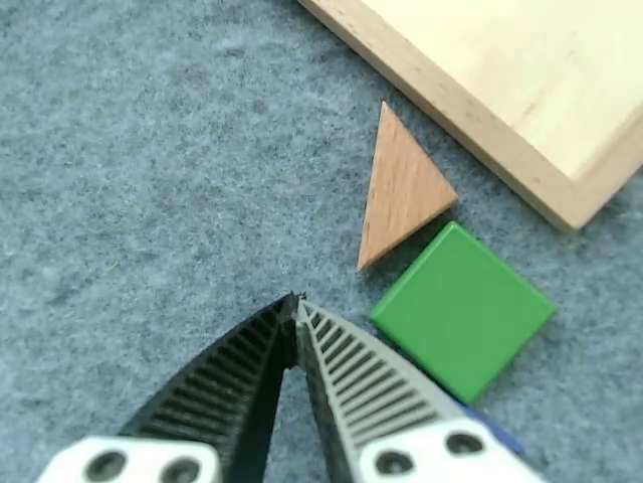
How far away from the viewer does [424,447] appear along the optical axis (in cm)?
7.2

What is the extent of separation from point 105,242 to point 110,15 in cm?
7.3

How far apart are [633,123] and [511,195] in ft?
0.112

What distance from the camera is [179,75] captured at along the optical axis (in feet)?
0.462

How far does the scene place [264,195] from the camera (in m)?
0.135

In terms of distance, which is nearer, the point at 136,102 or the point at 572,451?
the point at 572,451

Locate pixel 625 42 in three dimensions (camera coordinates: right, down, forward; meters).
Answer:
(0.082, -0.054, 0.122)

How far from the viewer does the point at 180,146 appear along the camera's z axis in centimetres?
13.9

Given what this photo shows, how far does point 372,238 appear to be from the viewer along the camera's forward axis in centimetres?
12.1

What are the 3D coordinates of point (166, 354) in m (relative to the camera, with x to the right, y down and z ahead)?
(-0.046, 0.033, 0.135)

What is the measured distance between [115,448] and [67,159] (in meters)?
0.103

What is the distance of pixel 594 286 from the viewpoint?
0.400ft

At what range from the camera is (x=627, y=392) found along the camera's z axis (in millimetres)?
119

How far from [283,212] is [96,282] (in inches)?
2.42

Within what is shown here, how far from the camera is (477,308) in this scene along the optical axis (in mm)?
115

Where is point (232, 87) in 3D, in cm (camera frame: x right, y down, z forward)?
(-2.7, -4.8, 13.8)

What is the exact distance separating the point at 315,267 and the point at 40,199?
3.56 inches

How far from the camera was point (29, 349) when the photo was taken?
5.53 inches

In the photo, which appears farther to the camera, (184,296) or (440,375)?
(184,296)

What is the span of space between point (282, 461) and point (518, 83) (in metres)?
0.124
